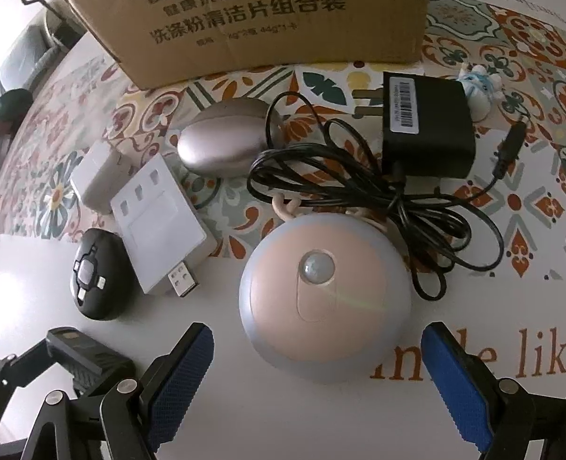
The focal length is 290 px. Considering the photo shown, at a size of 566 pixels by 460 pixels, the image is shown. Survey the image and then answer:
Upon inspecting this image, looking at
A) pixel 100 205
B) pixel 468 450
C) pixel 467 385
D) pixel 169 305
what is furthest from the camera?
pixel 100 205

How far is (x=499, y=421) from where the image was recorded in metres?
0.045

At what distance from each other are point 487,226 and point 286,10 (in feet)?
0.555

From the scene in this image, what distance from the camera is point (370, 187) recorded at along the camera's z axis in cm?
12.0

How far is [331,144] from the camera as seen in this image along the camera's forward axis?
0.142 m

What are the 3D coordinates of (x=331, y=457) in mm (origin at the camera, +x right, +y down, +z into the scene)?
(20, 108, 106)

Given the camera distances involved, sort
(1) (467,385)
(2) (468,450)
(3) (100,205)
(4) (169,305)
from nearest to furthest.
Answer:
(1) (467,385)
(2) (468,450)
(4) (169,305)
(3) (100,205)

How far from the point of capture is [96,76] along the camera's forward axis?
0.292 m

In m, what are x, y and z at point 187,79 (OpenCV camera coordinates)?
(-0.082, -0.125, 0.210)

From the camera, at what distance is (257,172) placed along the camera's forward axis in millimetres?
131

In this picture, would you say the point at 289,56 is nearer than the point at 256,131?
No

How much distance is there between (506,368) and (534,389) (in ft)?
0.079

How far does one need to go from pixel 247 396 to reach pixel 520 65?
29.9cm

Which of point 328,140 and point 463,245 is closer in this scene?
point 463,245

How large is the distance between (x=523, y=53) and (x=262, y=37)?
0.712 ft

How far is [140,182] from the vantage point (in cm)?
16.6

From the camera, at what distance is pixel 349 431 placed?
0.108 meters

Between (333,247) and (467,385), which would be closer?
(467,385)

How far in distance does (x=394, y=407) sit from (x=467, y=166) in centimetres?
11.3

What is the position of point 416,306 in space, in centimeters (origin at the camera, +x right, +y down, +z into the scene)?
(6.1, 3.5, 11.9)

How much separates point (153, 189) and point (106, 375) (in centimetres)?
11.0

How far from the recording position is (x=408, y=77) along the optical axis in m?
0.117

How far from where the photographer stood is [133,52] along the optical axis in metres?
0.175
